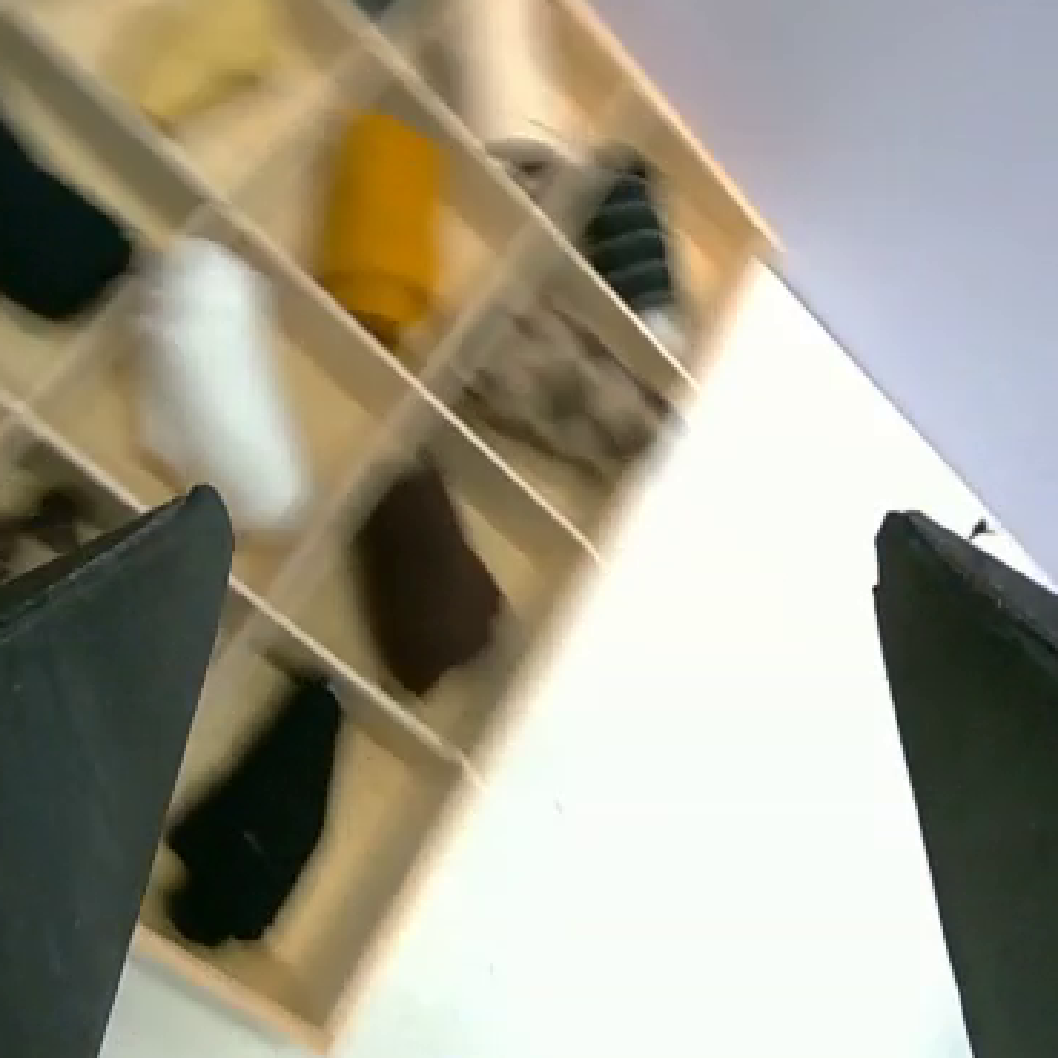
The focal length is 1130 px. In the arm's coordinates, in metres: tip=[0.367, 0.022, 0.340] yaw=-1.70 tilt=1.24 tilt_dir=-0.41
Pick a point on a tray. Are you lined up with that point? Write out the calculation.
Tray: pixel (514, 695)
Going straight down, the gripper lands at: (30, 619)
Gap right in the picture ~ 0.202 m
Gap up in the picture ~ -0.022 m
Picture right, in the arm's axes = (cos(yaw), sin(yaw)) = (cos(-1.70), sin(-1.70)) = (-0.129, -0.992)
Picture up, in the arm's axes = (-sin(yaw), cos(yaw)) = (0.992, -0.129)
Move = gap right * picture right + gap up * picture up = 0.202 * (-0.129, -0.992) + (-0.022) * (0.992, -0.129) = (-0.048, -0.198) m
Target = tip + move = (0.367, 0.022) + (-0.048, -0.198) = (0.319, -0.176) m
Length of the move = sqrt((-0.048)**2 + (-0.198)**2) = 0.204 m
Lined up (within 0.02 m)? 0.204 >= 0.02, so no
